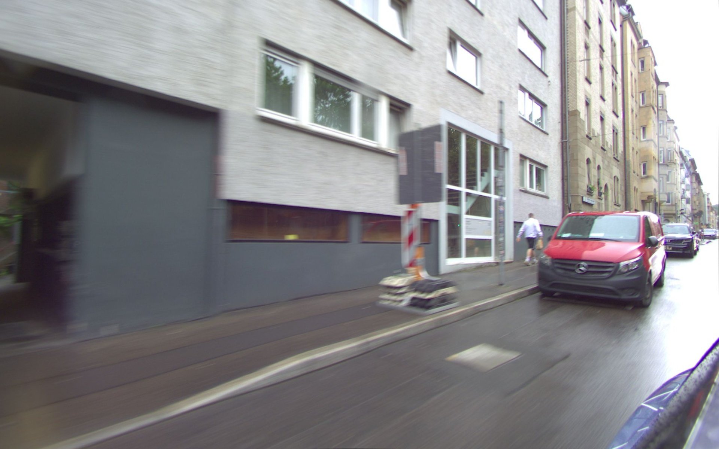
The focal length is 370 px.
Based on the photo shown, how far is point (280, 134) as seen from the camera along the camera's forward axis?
265 inches

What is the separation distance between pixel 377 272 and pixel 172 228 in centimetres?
457

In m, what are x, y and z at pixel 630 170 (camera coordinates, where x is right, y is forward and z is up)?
(23.57, 31.75, 4.09)

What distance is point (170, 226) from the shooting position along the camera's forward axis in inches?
208

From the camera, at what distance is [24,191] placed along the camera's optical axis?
8.81 m

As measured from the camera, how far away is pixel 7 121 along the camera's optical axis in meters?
6.15

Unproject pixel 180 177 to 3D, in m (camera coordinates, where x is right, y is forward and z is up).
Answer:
(-2.55, 5.42, 0.60)

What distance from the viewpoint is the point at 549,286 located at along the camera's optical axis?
24.7ft

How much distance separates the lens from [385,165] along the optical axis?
28.7 feet

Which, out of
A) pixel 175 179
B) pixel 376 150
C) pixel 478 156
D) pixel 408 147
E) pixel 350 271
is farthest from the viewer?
pixel 478 156

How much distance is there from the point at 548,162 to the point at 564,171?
17.5 feet

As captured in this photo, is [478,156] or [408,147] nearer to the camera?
[408,147]

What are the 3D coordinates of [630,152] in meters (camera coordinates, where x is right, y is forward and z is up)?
(23.63, 31.82, 5.56)

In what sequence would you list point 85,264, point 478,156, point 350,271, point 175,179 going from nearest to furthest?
point 85,264, point 175,179, point 350,271, point 478,156

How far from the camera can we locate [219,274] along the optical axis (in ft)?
19.0

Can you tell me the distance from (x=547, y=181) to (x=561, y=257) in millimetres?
10832

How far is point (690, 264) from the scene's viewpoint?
1425 cm

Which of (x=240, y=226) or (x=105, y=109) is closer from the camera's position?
(x=105, y=109)

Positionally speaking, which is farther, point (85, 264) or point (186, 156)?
point (186, 156)

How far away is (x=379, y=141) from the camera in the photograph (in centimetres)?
878

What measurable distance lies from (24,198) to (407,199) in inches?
356

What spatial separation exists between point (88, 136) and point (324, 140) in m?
3.94

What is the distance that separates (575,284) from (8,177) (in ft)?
52.7
